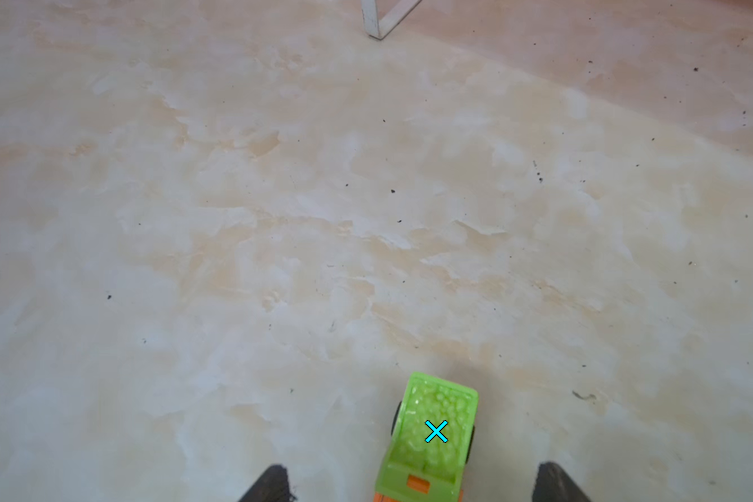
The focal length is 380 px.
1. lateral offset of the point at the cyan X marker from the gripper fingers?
right by 0.9 cm
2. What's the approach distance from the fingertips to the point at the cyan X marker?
~2.7 cm
